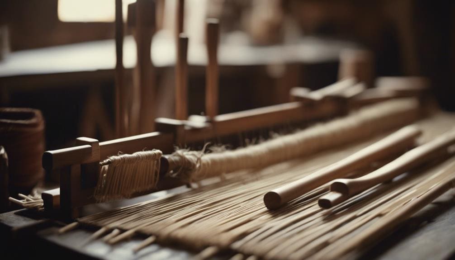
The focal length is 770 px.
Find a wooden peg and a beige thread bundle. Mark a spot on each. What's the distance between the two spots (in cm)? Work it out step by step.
Wooden peg: pixel (211, 68), depth ≈ 121.4 cm
Beige thread bundle: pixel (251, 155), depth ≈ 118.8 cm
Offset in the image plane ≈ 15.1 cm
Depth offset = 121.4 − 118.8 = 2.6 cm
Total distance = √(offset in the image plane² + depth offset²) = √(15.1² + 2.6²) = 15.3 cm
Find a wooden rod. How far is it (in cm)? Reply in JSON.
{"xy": [343, 166], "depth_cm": 109.0}
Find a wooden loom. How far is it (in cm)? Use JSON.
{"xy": [181, 134], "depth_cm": 111.4}
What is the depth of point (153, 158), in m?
1.030
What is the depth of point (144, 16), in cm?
113.7
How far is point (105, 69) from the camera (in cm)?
167.2
